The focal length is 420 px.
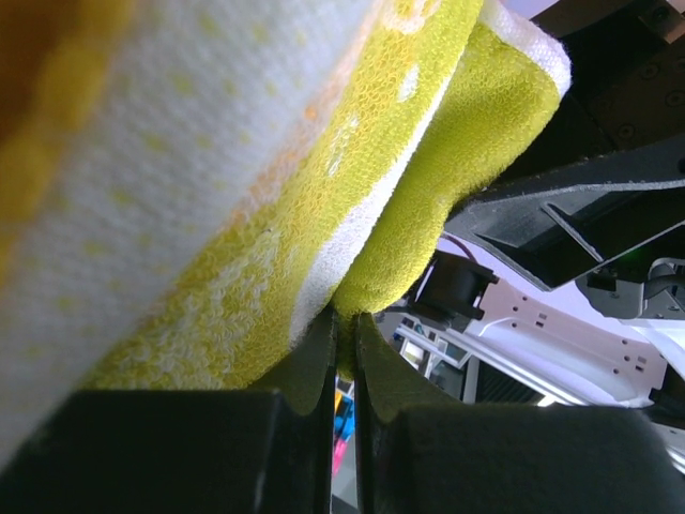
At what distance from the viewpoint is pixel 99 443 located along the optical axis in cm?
3.1

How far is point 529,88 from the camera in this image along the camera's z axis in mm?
113

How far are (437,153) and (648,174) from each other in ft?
0.214

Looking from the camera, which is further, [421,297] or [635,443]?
[421,297]

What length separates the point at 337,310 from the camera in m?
0.141

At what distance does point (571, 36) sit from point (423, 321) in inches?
14.54

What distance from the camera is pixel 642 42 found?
156 mm

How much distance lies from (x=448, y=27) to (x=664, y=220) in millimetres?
106

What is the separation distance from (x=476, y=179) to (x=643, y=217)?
71 mm

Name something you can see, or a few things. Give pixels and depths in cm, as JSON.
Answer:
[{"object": "cloth", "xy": [407, 193], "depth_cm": 13.4}]

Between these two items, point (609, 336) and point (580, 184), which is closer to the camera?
point (580, 184)

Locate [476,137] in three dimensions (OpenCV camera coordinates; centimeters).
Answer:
(3.8, -3.7, 12.4)

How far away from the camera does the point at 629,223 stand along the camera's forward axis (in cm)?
15.1

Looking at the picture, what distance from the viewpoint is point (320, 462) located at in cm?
5.2

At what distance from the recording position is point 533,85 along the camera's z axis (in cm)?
11.2

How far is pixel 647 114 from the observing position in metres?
0.147

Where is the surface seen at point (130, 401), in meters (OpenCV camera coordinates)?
(-0.018, 0.011, 0.034)

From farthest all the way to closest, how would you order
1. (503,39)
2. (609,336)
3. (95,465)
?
(609,336), (503,39), (95,465)
